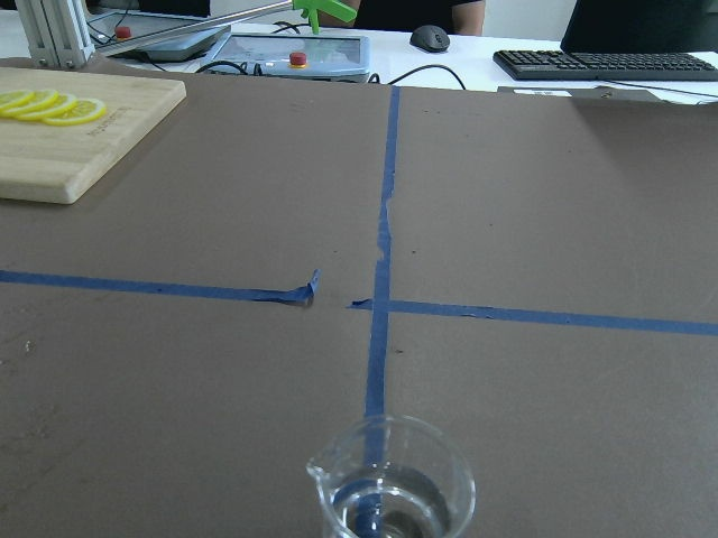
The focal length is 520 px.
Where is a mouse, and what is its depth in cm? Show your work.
Location: (430, 38)
Opposite edges: (413, 32), (448, 44)
Size in pixels = √((448 − 413)² + (44 − 32)²) = 37 px
Real size ≈ 8.4 cm
Distance = focal length × real size ÷ size in pixels = 520 × 8.4 ÷ 37 = 118.1 cm
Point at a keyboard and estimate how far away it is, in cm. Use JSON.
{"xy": [522, 64], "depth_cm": 101.2}
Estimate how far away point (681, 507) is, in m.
0.224
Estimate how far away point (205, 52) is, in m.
1.028
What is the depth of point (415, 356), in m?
0.287
